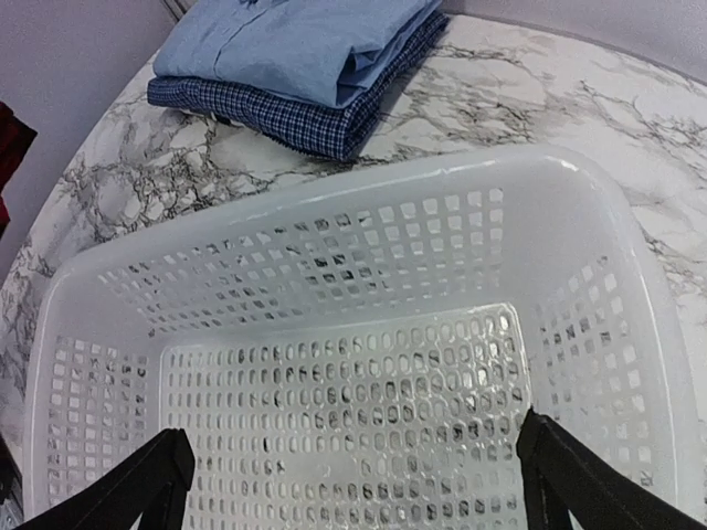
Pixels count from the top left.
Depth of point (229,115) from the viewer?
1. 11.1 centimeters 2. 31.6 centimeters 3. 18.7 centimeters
2
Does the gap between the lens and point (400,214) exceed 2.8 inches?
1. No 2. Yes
2
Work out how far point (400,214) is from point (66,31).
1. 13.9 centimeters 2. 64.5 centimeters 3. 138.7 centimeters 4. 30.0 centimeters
2
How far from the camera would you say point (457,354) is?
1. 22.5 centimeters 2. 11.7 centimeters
1
